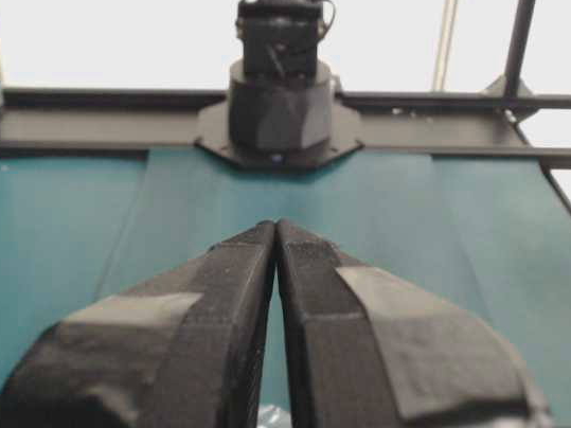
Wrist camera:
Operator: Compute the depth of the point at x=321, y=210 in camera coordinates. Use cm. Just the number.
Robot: 63.0
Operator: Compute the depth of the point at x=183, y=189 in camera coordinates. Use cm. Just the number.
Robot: 65.7
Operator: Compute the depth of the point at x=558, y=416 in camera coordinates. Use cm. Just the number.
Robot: 43.3
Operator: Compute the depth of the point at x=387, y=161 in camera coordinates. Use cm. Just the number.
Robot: 71.3
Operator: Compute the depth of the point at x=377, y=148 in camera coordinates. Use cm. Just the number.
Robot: 73.4
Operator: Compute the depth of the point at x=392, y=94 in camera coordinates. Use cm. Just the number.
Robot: 82.5
